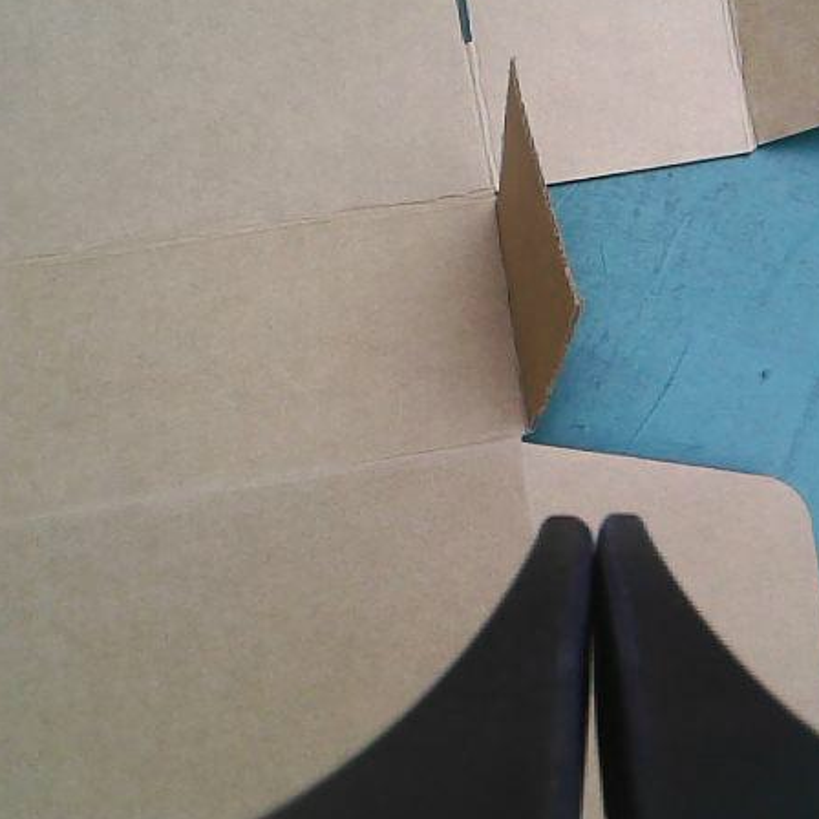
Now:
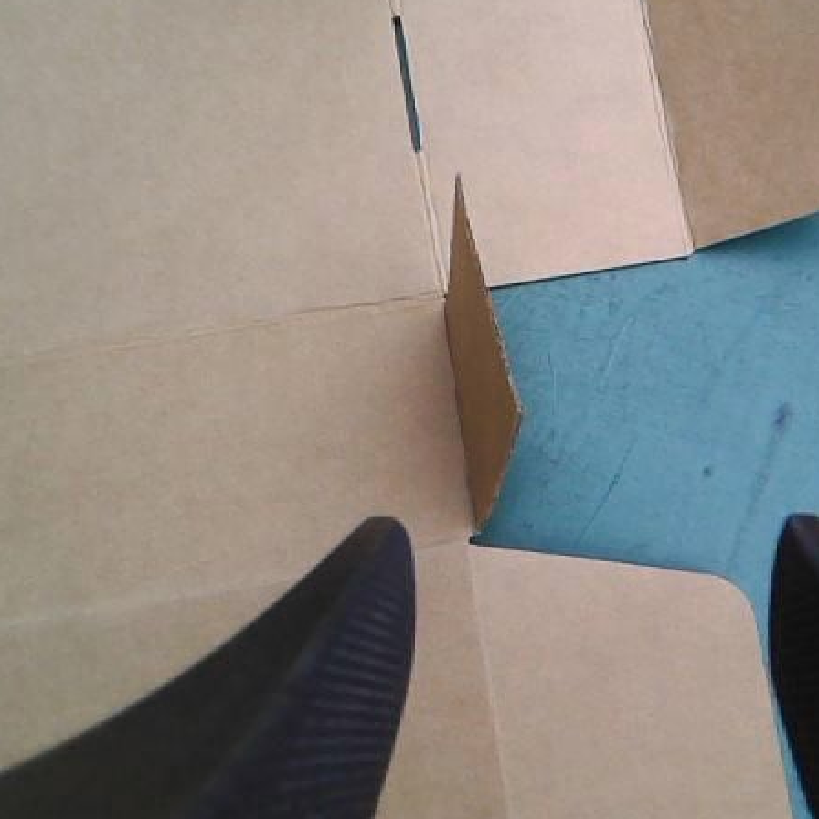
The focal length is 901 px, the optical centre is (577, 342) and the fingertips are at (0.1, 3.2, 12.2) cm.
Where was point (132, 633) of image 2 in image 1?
[191, 522]
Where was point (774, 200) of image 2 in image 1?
out of view
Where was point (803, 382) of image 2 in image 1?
out of view
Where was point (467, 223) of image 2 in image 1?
[522, 111]
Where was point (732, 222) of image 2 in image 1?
[798, 115]
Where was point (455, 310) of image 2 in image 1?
[509, 206]
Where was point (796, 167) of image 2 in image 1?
out of view
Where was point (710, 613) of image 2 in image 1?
[765, 513]
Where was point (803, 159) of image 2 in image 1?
out of view
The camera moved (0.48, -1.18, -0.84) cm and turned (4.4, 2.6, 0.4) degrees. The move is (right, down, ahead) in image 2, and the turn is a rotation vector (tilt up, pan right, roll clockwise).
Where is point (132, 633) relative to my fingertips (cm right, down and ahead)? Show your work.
Same point in image 1: (191, 522)
Lens distortion: small, but the shift is too small to rely on once the turn is undone
Depth by eye: about 32.1 cm
Right of the camera: about -15.7 cm
Down from the camera: about 10.2 cm
Offset = (right, down, depth) - fingertips = (-15.7, 10.2, 32.1) - (0.1, 3.2, 12.2) = (-15.8, 7.0, 19.9) cm
Between the fingers? no
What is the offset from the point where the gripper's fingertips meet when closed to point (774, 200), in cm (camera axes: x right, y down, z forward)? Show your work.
Same point in image 1: out of view, so can't triangulate
Depth by eye: about 35.6 cm
Right of the camera = (x - centre x) * depth / focal length = (774 - 577) * 35.6 / 901 = 7.8 cm
Down from the camera = (y - centre y) * depth / focal length = (200 - 342) * 35.6 / 901 = -5.6 cm
Offset = (right, down, depth) - fingertips = (7.8, -5.6, 35.6) - (0.1, 3.2, 12.2) = (7.7, -8.8, 23.4) cm
Between the fingers? no
